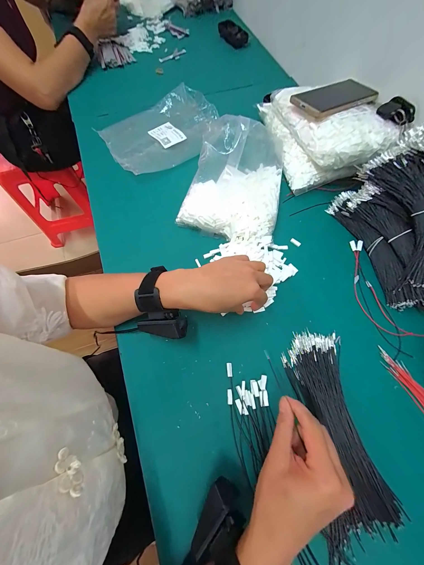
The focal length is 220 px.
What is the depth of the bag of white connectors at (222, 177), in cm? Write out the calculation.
Opposite edges: (254, 119), (219, 235)
True size ≈ 22.5 cm
Size in the image = sqrt((254 - 219)^2 + (235 - 119)^2) = 121 px
Distance from the camera = focal length * true size / size in the image = 220 * 22.5 / 121 = 40.9 cm
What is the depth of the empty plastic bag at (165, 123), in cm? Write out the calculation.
Opposite edges: (115, 161), (213, 104)
True size ≈ 25.8 cm
Size in the image = sqrt((213 - 115)^2 + (161 - 104)^2) = 113 px
Distance from the camera = focal length * true size / size in the image = 220 * 25.8 / 113 = 50.2 cm
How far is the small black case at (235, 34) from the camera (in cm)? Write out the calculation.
Opposite edges: (219, 22), (246, 45)
True size ≈ 11.1 cm
Size in the image = sqrt((246 - 219)^2 + (45 - 22)^2) = 35 px
Distance from the camera = focal length * true size / size in the image = 220 * 11.1 / 35 = 69.8 cm
